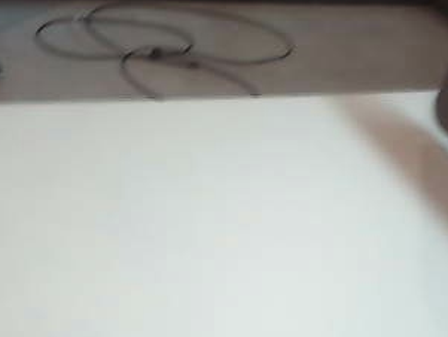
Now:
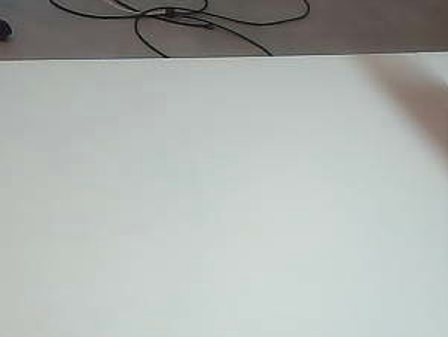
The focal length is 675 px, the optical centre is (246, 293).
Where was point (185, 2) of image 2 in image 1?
[170, 42]
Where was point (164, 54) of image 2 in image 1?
[151, 93]
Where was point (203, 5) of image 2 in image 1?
[188, 45]
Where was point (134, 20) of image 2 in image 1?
[121, 60]
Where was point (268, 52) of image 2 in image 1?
[252, 91]
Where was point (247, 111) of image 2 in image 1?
[229, 149]
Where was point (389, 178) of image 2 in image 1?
[365, 212]
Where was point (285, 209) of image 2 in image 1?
[265, 243]
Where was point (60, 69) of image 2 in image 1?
[48, 111]
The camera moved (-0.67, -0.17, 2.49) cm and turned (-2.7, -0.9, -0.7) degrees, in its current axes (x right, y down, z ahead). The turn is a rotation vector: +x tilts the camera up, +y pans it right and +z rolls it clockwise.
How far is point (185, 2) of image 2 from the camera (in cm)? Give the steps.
Same point in image 1: (170, 42)
Lens distortion: small
With the camera's turn undone = (170, 42) rotated by (2.7, 0.9, 0.7) degrees = (183, 5)
Disparity in y = 5 - 2 = 3 px, too small to triangulate
Estimated depth ~ 260.4 cm
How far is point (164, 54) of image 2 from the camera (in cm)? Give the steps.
Same point in image 1: (151, 93)
Lens distortion: small
With the camera's turn undone = (151, 93) rotated by (2.7, 0.9, 0.7) degrees = (163, 57)
Disparity in y = 57 - 54 = 3 px, too small to triangulate
Estimated depth ~ 230.6 cm
